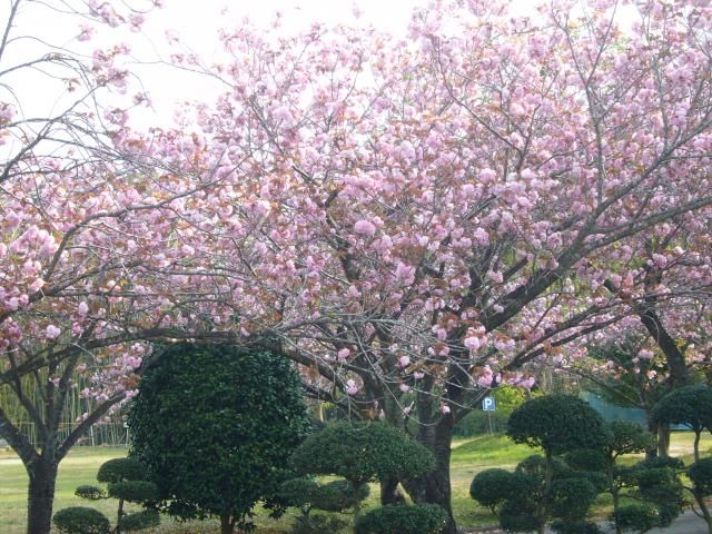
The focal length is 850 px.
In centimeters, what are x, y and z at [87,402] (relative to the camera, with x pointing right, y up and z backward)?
(-819, -412, -2588)

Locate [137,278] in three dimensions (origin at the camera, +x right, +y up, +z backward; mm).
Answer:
(-1729, -92, -6719)

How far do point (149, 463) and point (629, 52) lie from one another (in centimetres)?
637

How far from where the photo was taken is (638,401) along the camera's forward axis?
1922 cm

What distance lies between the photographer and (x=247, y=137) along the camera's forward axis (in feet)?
26.2

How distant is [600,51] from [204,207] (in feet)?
11.3

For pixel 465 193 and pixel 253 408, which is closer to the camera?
pixel 465 193

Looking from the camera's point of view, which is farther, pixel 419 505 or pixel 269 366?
pixel 269 366

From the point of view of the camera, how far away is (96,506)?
43.8ft

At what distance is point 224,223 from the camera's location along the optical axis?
650cm

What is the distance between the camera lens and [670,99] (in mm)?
7672

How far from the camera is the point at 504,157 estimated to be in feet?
25.0

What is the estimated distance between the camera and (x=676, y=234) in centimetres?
891

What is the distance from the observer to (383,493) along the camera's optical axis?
855 cm

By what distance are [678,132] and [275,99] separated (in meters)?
3.57

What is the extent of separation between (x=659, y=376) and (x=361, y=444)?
413 inches

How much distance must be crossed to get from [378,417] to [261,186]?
325 centimetres

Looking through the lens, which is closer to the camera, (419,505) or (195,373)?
(419,505)

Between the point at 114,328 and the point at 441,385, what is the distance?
3193mm

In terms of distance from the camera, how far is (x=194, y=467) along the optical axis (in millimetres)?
8477

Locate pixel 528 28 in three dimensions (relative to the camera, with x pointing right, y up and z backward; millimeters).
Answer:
(1585, 2186, -7781)
